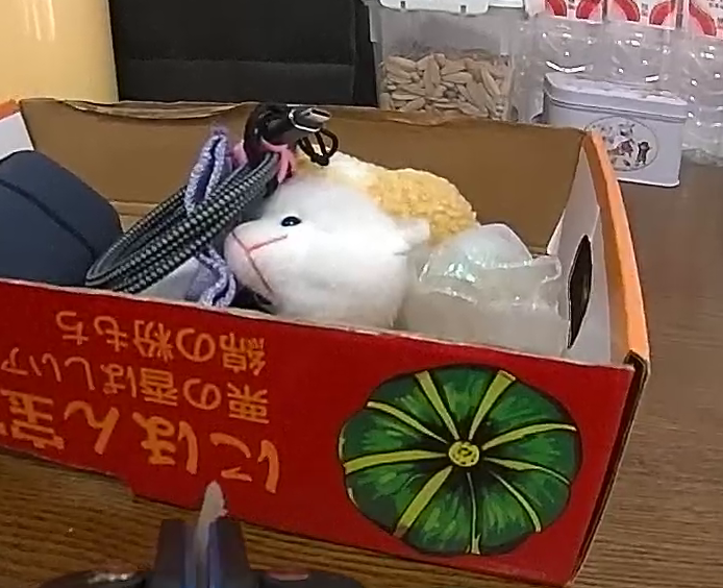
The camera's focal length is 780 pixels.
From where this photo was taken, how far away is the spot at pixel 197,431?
Measured from the camera, the spot at pixel 197,431 is 20.1 centimetres away.

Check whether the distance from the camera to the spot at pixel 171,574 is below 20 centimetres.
yes

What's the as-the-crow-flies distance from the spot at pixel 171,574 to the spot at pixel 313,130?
The spot at pixel 313,130 lies at a distance from the spot at pixel 171,574 of about 20.2 centimetres.

